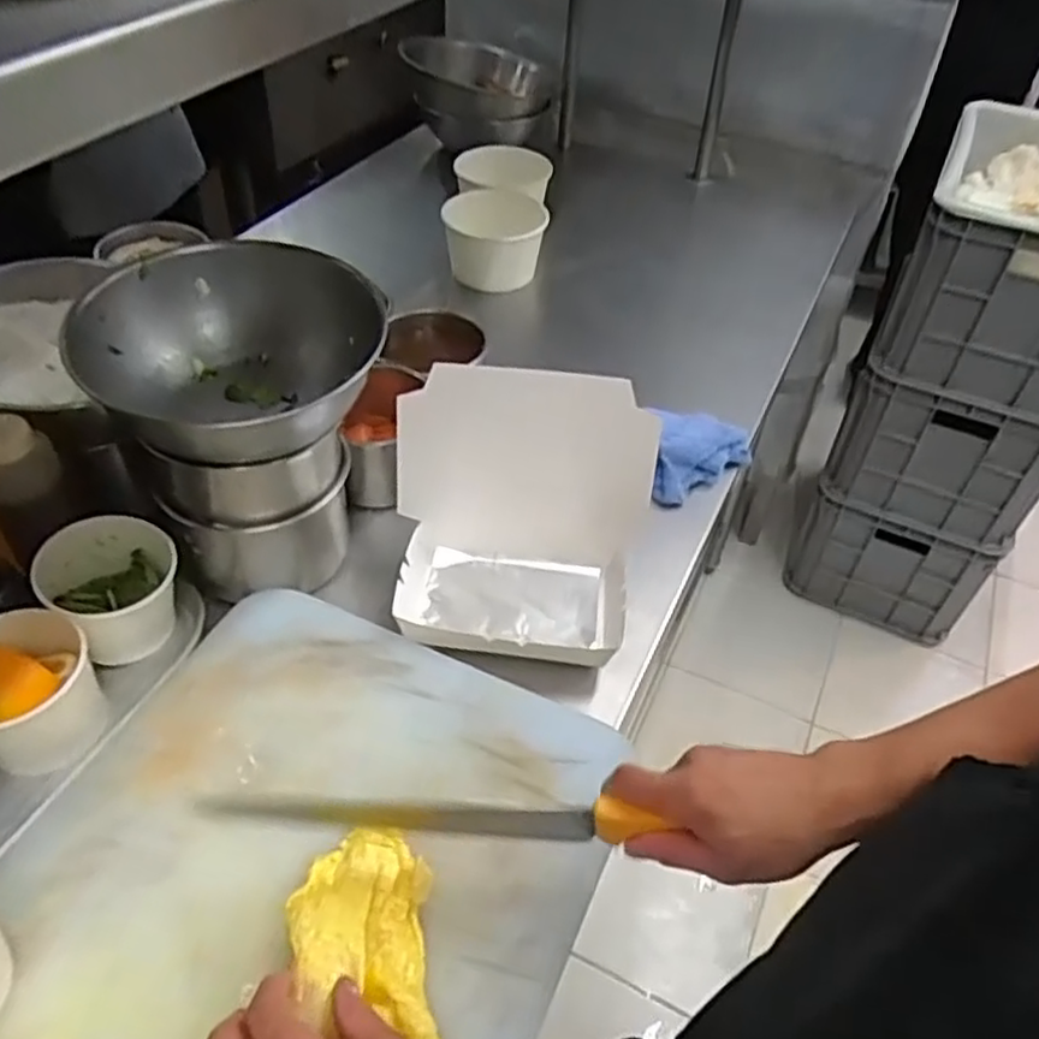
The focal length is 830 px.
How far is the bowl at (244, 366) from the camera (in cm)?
63.6
